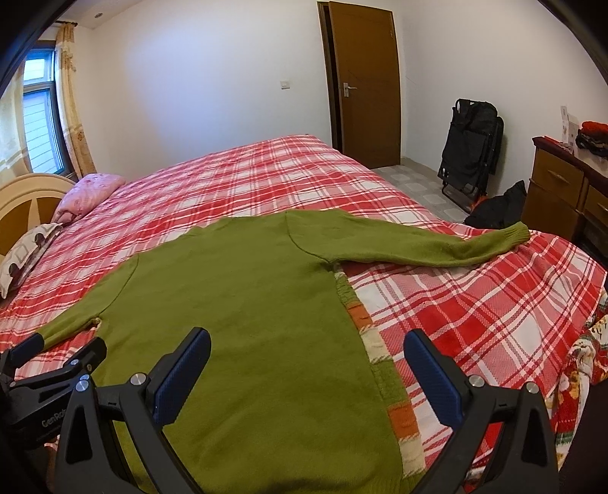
Estimate the real-world distance between the folded black chair located at (471, 144) and the wooden door located at (365, 79). I need it in cm. approximately 132 centimetres
Estimate the camera's range to the folded black chair located at (471, 144). I need it in cm. approximately 133 centimetres
Camera distance of the spot at pixel (149, 258)? I need it in cm. approximately 41 centimetres
